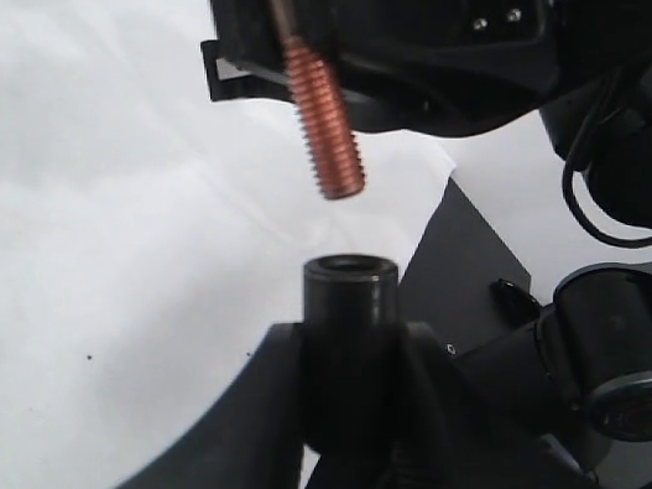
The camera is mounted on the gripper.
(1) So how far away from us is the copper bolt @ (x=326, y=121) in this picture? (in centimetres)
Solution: 12.9 centimeters
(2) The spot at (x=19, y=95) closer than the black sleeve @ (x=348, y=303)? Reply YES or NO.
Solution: NO
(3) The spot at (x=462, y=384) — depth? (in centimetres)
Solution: 9.2 centimeters
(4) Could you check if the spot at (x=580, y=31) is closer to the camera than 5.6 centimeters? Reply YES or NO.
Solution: NO
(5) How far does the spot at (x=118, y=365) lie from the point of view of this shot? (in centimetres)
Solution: 27.7 centimeters
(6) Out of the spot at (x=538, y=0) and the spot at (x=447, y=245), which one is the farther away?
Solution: The spot at (x=447, y=245)
